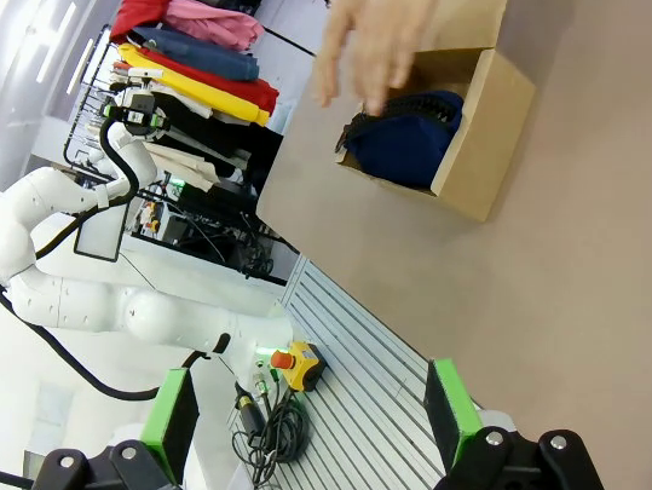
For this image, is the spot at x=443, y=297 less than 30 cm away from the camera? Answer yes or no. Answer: no
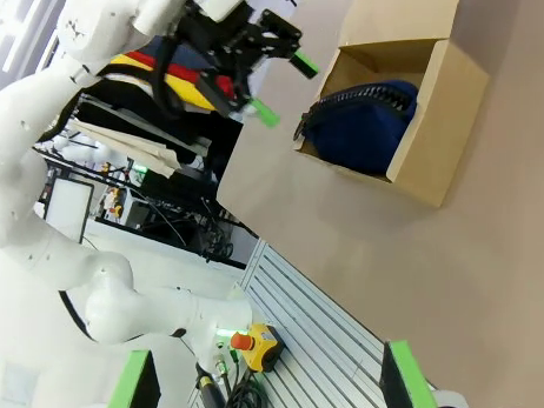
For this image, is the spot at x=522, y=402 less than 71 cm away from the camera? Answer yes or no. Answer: yes
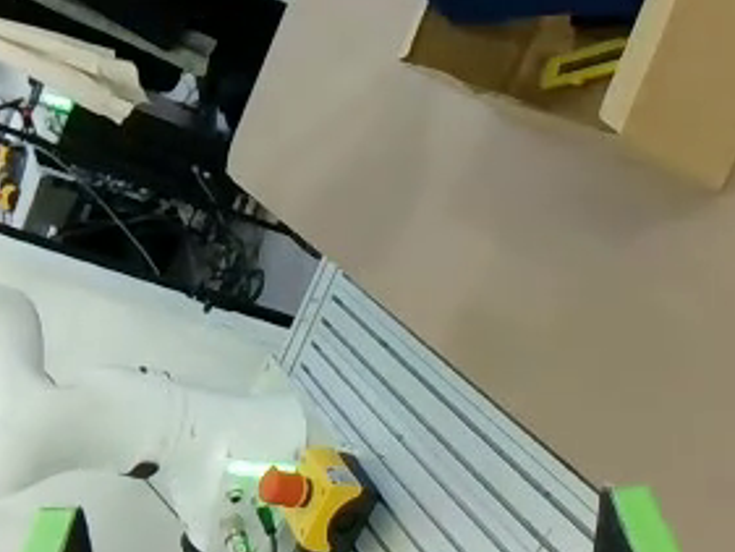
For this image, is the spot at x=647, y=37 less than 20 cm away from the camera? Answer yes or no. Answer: no
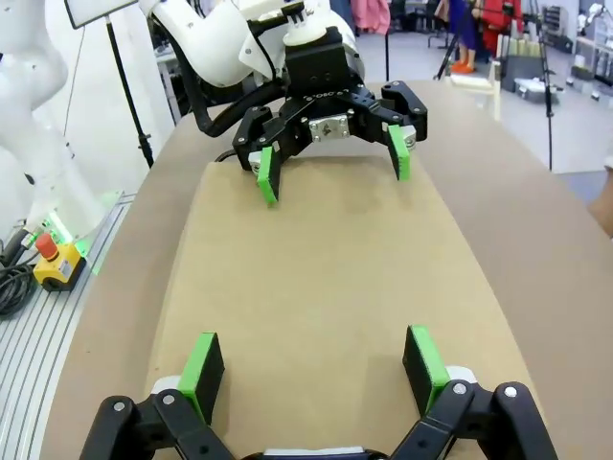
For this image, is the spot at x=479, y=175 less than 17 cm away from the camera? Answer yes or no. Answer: no
